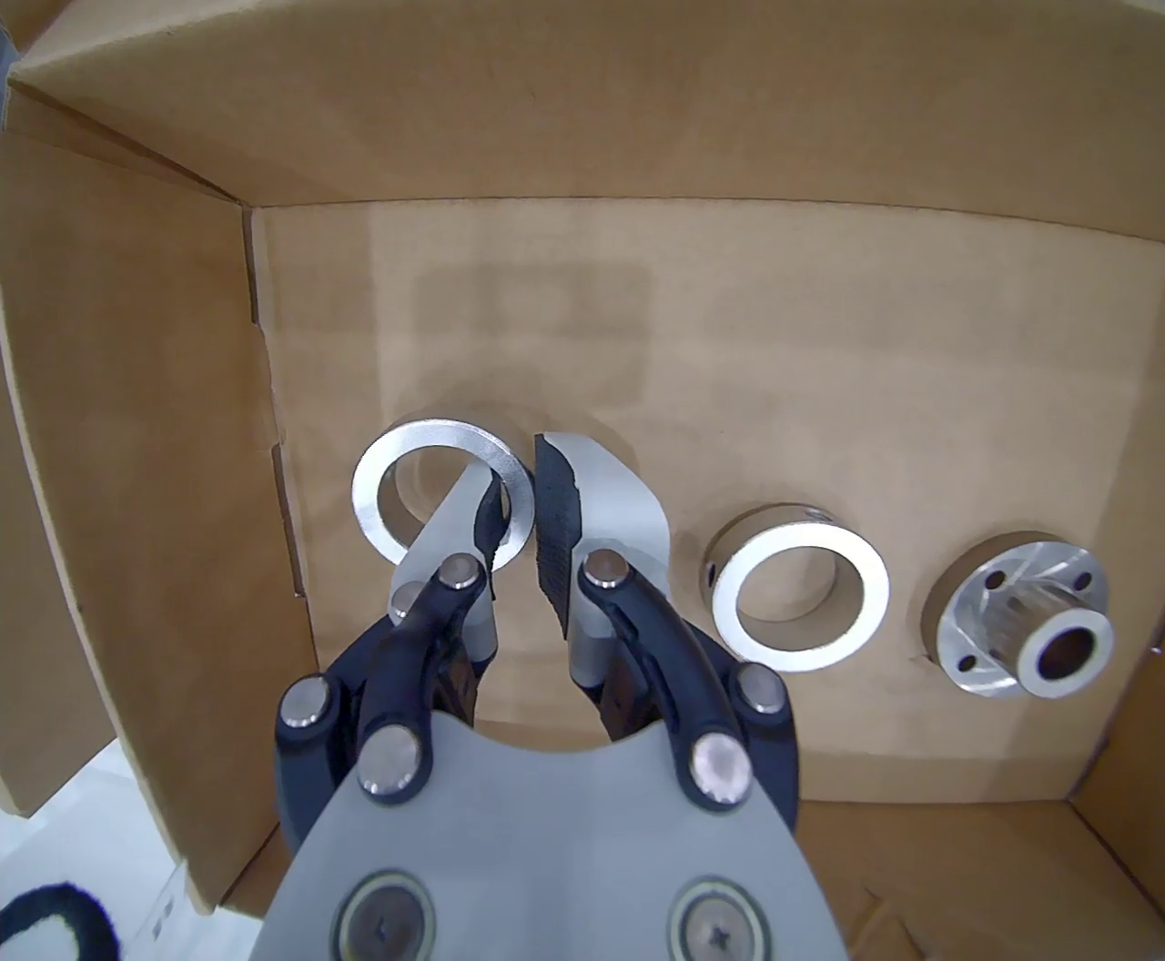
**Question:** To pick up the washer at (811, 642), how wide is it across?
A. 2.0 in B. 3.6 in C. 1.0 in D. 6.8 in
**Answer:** A

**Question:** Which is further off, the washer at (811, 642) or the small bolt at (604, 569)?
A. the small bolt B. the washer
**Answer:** B

